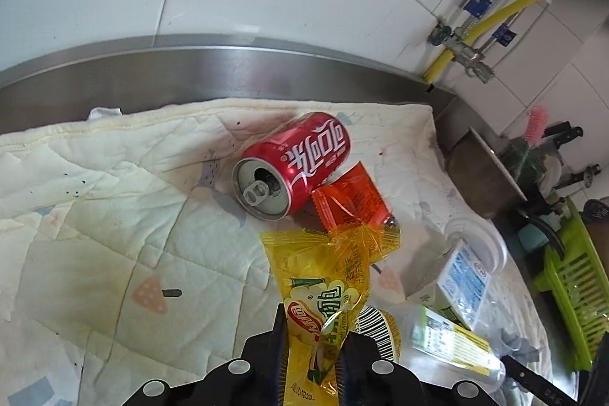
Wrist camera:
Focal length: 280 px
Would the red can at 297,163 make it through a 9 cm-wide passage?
Yep
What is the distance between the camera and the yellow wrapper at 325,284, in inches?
Roughly 4.1 in
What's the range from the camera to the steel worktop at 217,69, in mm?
Roughly 172 mm
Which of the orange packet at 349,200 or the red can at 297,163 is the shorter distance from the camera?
The red can
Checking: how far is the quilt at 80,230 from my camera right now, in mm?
Roughly 147 mm
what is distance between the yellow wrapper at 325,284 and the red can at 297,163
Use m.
Roughly 0.119 m
